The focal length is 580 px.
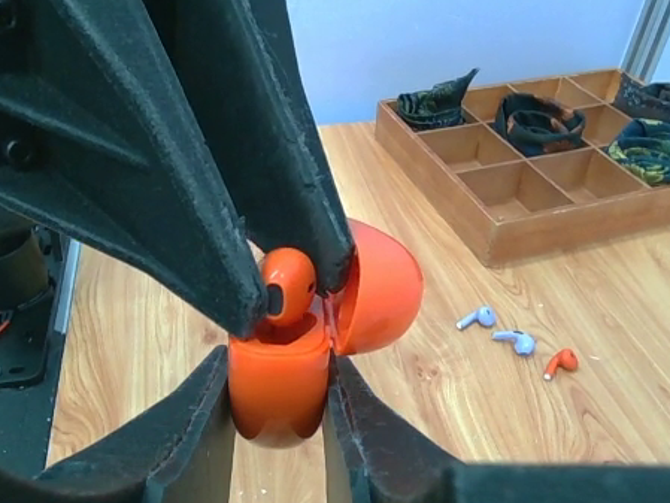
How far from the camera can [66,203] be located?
12.7cm

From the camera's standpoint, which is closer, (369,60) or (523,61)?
(369,60)

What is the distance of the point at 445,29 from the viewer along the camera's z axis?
2.432 feet

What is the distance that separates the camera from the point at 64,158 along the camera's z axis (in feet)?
0.419

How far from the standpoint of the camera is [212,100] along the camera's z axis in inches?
4.83

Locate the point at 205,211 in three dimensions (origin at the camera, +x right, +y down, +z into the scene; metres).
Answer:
(-0.023, -0.007, 0.104)

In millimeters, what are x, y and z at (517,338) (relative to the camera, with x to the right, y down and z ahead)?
(142, 68, 459)

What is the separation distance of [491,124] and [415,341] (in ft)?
1.012

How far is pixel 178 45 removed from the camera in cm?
12.4

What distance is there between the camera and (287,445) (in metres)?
0.118

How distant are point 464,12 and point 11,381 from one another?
0.643 m

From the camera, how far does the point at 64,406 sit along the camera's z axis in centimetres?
40.1

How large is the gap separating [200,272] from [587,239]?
1.738ft

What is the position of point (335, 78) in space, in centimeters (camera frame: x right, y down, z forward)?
(-0.1, -21.7, 74.4)

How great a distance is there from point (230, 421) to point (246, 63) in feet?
0.244

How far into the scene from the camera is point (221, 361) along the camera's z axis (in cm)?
13.1

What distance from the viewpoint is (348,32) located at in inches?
28.13

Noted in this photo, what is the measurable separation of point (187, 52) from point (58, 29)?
2.5 centimetres

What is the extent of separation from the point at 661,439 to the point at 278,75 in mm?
405

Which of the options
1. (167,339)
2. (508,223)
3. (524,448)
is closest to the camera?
(524,448)

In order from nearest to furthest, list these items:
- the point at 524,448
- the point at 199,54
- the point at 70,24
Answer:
1. the point at 70,24
2. the point at 199,54
3. the point at 524,448

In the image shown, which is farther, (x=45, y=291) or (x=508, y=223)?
(x=508, y=223)

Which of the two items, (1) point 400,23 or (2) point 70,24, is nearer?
(2) point 70,24
